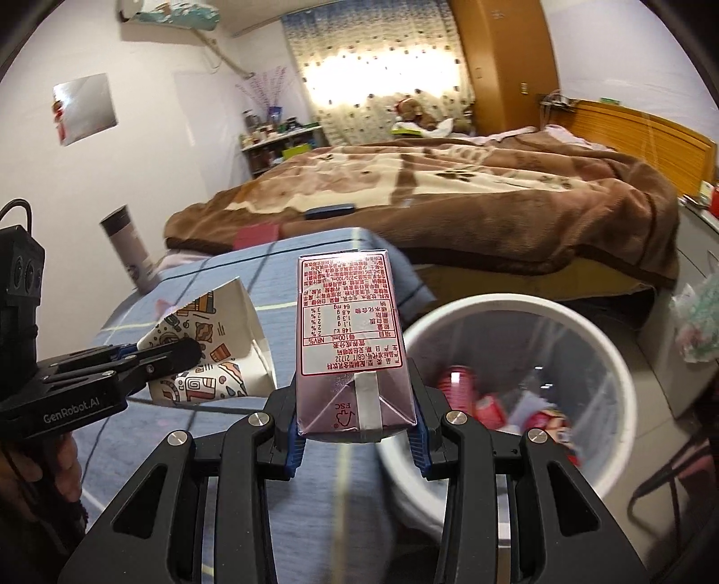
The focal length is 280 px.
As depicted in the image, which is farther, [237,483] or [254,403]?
[254,403]

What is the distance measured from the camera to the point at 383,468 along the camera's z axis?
0.184 metres

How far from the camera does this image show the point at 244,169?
217.9cm

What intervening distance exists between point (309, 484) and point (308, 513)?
0.024 m

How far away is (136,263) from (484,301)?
63.6 centimetres

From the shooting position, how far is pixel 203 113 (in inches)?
61.50

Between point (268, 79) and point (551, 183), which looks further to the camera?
point (268, 79)

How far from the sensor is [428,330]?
26.5cm

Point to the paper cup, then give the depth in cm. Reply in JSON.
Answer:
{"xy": [211, 342], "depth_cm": 15.5}

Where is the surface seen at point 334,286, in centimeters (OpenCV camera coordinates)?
(-0.6, -0.4, 10.0)

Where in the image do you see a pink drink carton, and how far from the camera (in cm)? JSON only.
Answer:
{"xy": [350, 333], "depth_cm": 9.0}

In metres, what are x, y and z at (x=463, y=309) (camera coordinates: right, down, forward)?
(0.117, 0.011, 0.274)

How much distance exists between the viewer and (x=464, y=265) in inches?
22.93

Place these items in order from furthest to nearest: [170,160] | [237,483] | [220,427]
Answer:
1. [170,160]
2. [220,427]
3. [237,483]

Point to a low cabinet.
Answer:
[655,329]

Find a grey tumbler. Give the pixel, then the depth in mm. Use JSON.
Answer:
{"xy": [128, 252], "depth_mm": 440}

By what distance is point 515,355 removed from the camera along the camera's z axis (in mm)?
284

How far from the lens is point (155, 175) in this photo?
4.035ft

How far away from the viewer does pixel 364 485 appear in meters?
0.164

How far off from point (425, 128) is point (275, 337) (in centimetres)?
241.3

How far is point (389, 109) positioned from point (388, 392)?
2.750m
